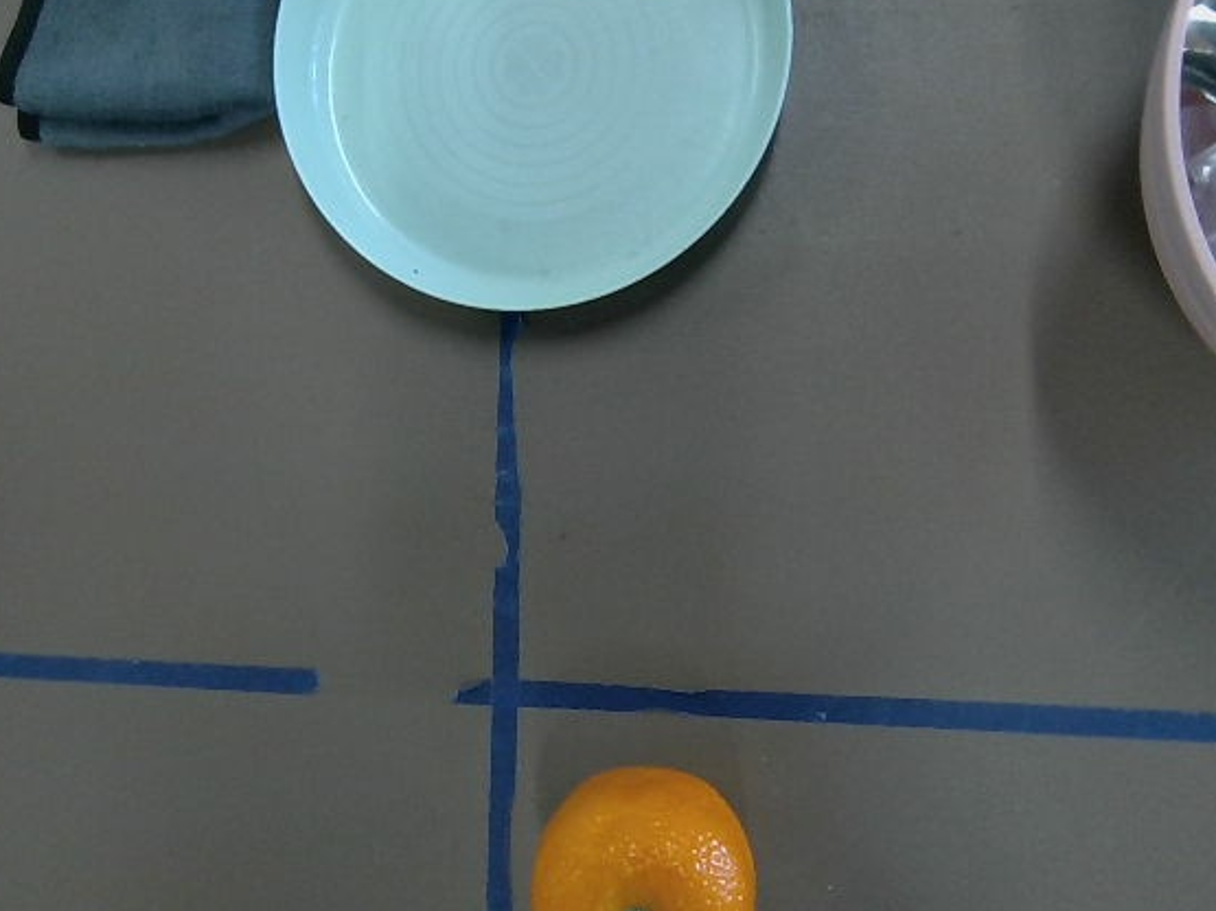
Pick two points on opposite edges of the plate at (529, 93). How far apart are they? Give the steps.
True size: about 18.3 cm
Opposite edges: (279, 106), (781, 106)
Size in the image = 781 - 279 = 502 px
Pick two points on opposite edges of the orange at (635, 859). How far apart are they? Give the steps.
True size: about 6.9 cm
Opposite edges: (537, 859), (752, 859)
Size in the image = 752 - 537 = 215 px
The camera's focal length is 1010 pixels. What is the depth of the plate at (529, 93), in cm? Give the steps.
Depth = focal length * true size / size in the image = 1010 * 18.3 / 502 = 36.8 cm
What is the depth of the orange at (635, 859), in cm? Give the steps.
Depth = focal length * true size / size in the image = 1010 * 6.9 / 215 = 32.4 cm
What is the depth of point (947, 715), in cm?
35.0
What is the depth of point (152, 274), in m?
0.400
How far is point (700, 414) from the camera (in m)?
0.366
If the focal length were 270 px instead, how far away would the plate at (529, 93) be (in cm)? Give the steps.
Depth = focal length * true size / size in the image = 270 * 18.3 / 502 = 9.8 cm
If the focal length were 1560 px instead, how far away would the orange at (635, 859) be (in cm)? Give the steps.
Depth = focal length * true size / size in the image = 1560 * 6.9 / 215 = 50.1 cm
